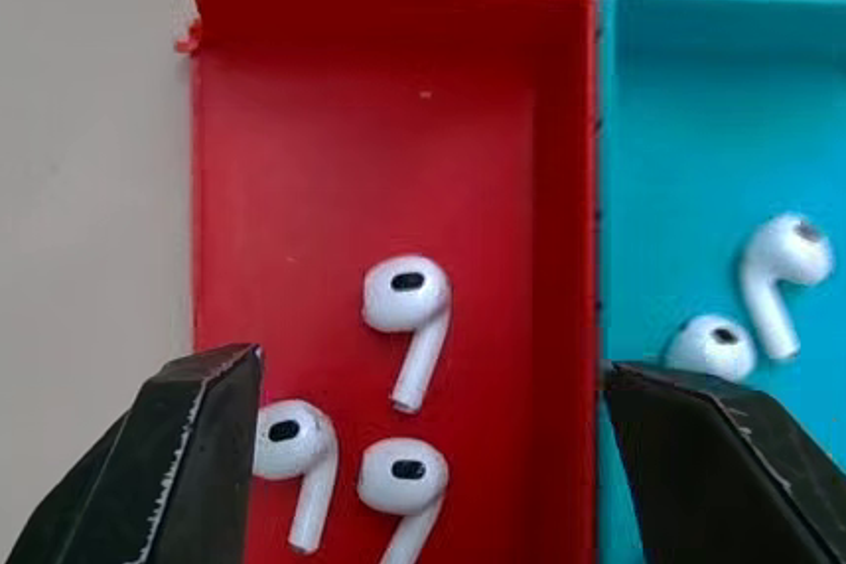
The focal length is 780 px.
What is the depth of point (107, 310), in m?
0.14
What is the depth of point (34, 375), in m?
0.14
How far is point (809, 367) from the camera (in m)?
0.16
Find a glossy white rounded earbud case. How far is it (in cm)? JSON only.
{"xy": [787, 249], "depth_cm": 15.0}
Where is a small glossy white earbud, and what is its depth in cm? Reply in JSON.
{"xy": [405, 288], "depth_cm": 14.4}
